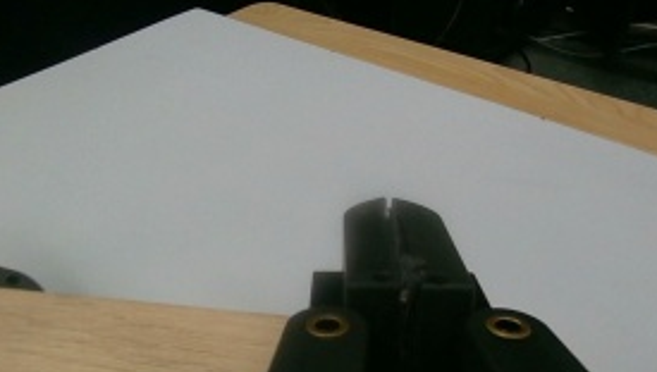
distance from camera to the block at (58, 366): 10.0 centimetres
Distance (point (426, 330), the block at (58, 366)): 7.3 centimetres
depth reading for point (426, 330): 7.4 centimetres
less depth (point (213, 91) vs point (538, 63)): point (213, 91)
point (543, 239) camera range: 27.9 centimetres
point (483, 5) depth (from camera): 146.5 centimetres
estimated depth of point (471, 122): 37.5 centimetres
